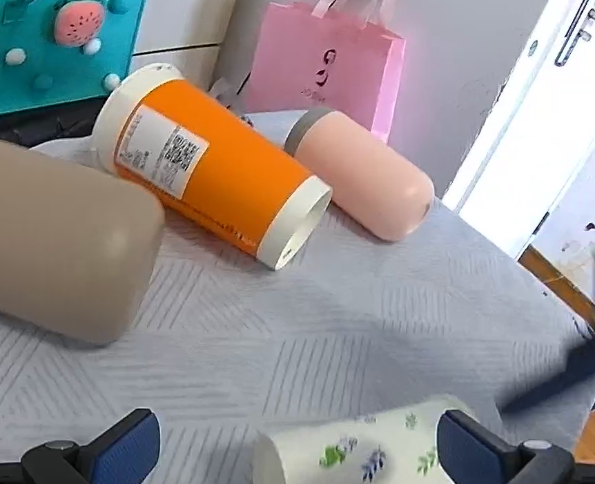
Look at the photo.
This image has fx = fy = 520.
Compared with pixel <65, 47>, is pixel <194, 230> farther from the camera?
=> No
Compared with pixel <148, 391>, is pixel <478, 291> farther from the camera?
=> Yes
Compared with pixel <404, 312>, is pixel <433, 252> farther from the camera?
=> Yes
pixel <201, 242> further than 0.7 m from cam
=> No
